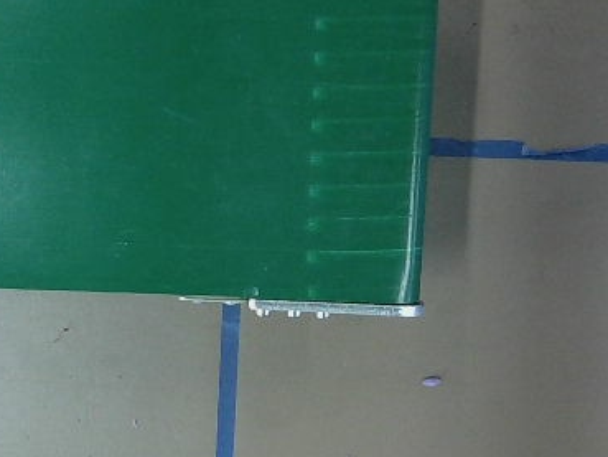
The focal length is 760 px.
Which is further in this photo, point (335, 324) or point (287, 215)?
point (335, 324)

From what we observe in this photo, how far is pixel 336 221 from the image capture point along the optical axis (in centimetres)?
35.1

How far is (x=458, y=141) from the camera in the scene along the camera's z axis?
417 millimetres

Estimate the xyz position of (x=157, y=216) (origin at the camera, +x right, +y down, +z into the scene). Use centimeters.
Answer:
(-6.7, -0.5, 34.6)

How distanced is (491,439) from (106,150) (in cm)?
26.7

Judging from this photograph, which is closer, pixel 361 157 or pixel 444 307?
pixel 361 157

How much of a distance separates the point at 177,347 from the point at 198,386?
2.6 cm

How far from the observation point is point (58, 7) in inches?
13.14

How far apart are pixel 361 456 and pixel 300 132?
0.648ft

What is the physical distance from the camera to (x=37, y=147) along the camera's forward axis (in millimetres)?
340

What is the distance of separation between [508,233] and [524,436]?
0.12 metres

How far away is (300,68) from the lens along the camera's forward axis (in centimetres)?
34.3

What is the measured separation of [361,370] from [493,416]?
7.9 cm

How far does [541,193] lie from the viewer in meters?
0.42

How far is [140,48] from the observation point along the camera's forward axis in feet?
1.11

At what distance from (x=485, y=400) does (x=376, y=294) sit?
0.12 meters

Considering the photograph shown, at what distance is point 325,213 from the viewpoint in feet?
1.15

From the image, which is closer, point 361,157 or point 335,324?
point 361,157

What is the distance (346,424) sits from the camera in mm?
433

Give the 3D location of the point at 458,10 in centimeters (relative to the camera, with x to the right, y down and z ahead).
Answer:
(8.1, -11.5, 40.9)

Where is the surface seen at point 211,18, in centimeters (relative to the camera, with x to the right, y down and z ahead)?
(-4.1, -9.3, 33.8)
